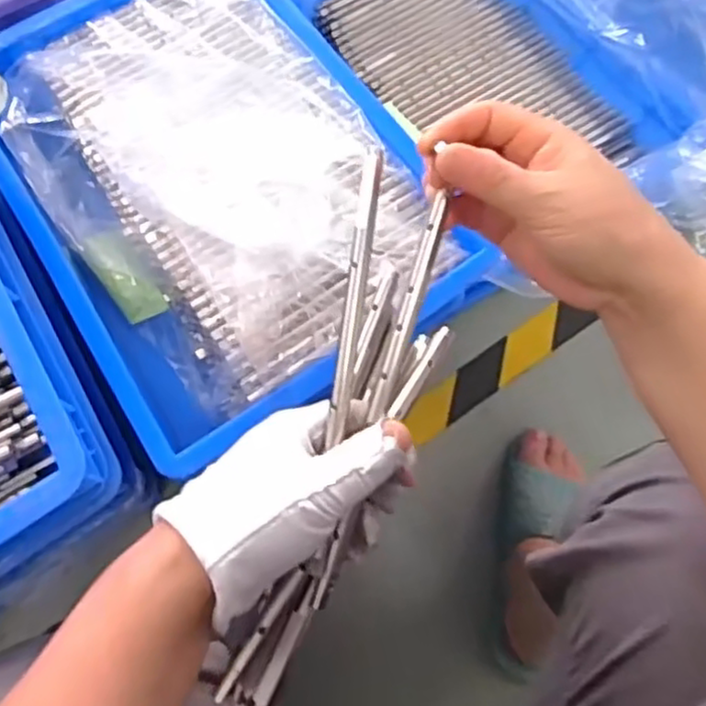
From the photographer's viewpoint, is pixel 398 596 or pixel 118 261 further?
pixel 398 596

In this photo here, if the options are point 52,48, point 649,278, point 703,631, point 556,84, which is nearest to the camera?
point 649,278

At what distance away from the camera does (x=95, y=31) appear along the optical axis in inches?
21.11

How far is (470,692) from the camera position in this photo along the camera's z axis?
29.35 inches

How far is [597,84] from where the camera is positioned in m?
0.764

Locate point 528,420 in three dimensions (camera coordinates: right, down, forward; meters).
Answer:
(0.181, 0.063, 0.811)

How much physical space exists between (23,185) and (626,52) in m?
0.595

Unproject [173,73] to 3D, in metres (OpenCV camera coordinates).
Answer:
(-0.144, -0.226, 0.504)

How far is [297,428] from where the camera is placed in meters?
0.334

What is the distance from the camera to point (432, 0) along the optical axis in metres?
0.777

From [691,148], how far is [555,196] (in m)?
0.459

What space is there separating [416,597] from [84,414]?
437mm

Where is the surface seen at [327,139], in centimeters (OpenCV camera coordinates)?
(-2.1, -17.5, 53.5)

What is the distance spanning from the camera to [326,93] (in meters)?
0.548

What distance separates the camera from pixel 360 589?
0.762m

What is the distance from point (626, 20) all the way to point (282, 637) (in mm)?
639

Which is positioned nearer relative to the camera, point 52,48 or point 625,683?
point 625,683

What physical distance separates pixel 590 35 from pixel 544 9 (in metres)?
0.065

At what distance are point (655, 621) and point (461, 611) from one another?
37.2 centimetres

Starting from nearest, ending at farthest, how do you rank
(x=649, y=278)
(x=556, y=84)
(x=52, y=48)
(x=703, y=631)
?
1. (x=649, y=278)
2. (x=703, y=631)
3. (x=52, y=48)
4. (x=556, y=84)

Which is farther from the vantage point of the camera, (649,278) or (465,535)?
(465,535)

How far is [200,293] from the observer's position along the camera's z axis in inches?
19.85

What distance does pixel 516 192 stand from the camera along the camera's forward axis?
1.012 feet
